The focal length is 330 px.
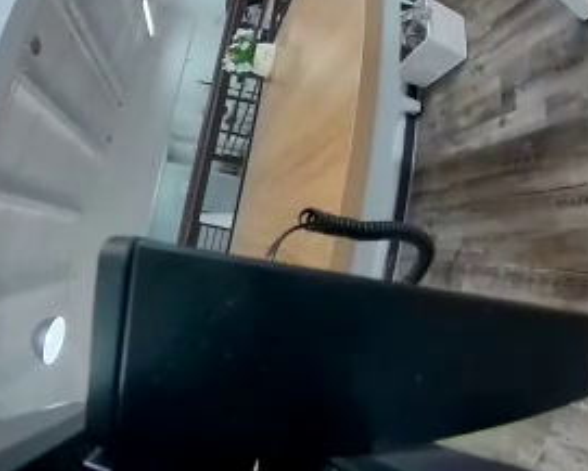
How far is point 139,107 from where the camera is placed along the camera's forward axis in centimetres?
579.3

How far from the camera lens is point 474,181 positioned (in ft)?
3.97

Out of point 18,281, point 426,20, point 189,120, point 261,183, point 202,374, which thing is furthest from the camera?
point 189,120

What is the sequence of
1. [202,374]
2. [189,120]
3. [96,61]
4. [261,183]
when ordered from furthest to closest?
[189,120]
[96,61]
[261,183]
[202,374]

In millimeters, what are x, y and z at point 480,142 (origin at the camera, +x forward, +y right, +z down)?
(1198, 698, -336)

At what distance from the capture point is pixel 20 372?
3.90m

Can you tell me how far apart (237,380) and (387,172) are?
41.9 centimetres

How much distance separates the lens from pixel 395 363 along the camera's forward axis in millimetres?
85

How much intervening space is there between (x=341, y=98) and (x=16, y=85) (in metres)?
4.31

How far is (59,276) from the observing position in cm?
507.5

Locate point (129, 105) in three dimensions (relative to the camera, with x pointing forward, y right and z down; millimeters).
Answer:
(5722, -3142, -2681)

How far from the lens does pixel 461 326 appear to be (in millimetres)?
92

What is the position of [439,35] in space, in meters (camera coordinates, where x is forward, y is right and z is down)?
(1.245, 0.622, -0.784)

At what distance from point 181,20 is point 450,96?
641.5cm

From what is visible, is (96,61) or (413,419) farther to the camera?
(96,61)

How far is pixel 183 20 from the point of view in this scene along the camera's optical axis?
5.78 m

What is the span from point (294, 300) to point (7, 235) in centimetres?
507.7

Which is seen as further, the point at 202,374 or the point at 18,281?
the point at 18,281

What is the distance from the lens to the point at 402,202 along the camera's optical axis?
1596 millimetres

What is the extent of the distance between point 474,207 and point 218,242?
6.20 m

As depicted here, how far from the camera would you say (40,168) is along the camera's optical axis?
12.773ft

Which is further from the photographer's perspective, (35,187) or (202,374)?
(35,187)
